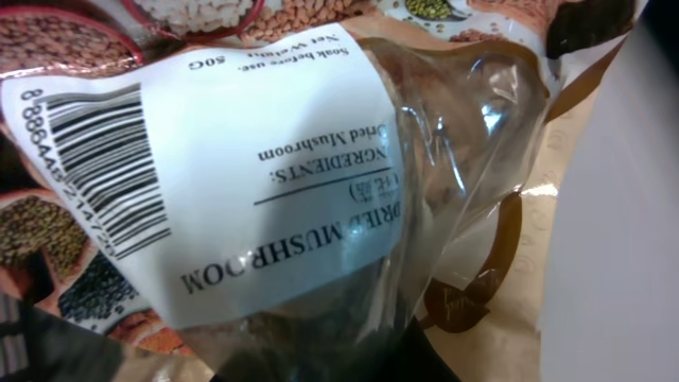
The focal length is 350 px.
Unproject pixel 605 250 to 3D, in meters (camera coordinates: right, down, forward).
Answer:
(0.222, 0.051, 0.282)

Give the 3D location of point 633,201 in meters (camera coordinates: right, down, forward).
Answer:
(0.232, 0.009, 0.265)

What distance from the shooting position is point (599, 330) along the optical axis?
276 mm

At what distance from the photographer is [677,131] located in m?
0.265

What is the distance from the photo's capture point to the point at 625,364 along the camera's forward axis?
264 millimetres

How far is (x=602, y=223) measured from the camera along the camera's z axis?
0.281 metres

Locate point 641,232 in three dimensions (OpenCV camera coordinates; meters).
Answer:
(0.235, 0.034, 0.263)

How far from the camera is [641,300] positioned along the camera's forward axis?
26.6 centimetres

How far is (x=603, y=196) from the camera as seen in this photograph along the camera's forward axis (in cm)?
28.0

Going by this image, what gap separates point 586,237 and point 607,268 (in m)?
0.029

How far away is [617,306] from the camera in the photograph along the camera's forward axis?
275 millimetres

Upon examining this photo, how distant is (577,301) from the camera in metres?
0.288

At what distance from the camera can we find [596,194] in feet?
0.927
